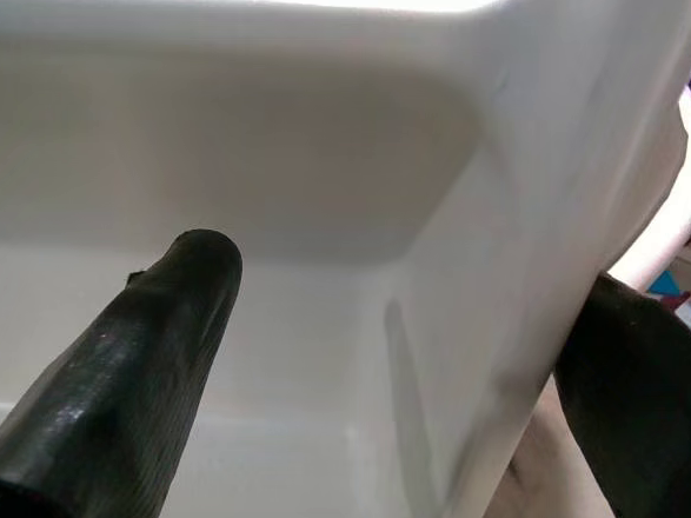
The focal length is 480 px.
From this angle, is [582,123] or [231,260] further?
[231,260]

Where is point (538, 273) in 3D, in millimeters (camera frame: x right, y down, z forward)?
(32, 2, 79)

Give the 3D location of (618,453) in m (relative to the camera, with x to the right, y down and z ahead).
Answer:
(0.043, 0.031, 0.075)

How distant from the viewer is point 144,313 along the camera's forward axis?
65 millimetres

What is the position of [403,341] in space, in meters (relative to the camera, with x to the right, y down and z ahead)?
(0.021, 0.030, 0.175)

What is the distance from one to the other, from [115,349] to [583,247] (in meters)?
0.070

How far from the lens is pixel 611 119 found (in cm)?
6.5

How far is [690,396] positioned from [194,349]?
0.070 m

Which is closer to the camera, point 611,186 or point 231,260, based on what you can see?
point 611,186

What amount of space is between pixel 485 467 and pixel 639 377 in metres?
0.044

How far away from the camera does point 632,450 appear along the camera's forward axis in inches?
2.86

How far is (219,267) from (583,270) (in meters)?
0.065

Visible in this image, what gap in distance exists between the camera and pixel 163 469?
0.223 ft

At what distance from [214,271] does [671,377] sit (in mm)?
76

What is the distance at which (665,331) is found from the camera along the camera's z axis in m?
0.072

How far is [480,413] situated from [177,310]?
0.064m

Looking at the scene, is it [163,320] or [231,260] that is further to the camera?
[231,260]

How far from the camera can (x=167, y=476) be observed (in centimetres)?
7.1

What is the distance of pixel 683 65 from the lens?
6.2 cm

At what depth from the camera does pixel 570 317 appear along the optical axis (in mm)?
81

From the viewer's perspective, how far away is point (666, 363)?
69mm
